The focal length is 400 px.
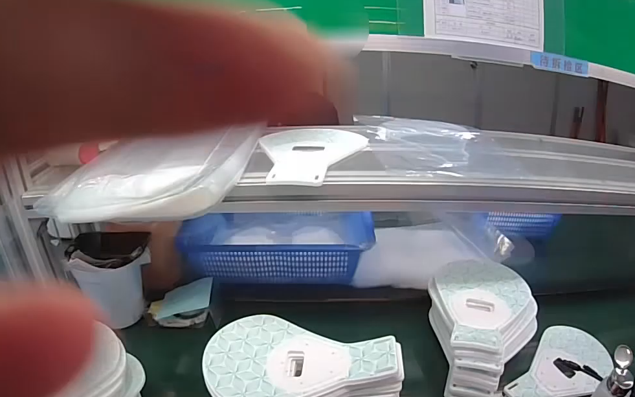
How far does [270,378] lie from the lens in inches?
18.66

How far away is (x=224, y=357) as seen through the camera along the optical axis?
0.496 m

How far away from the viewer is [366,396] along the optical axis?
46.9cm

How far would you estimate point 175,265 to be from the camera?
78.0 cm

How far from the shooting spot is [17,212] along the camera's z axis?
1.657 feet

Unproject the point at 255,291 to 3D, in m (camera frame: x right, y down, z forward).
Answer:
(-0.120, 0.183, 0.760)

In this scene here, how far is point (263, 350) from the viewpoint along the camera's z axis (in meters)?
0.518

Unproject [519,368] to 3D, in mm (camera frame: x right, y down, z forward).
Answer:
(351, 270, 561)

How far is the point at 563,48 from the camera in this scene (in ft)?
1.760

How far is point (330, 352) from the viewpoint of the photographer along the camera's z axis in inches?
20.25

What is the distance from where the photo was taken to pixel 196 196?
43.2 centimetres
